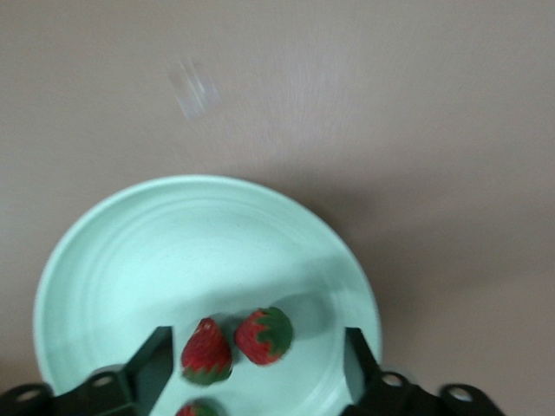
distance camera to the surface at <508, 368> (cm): 21
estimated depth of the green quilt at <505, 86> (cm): Can't see any green quilt.
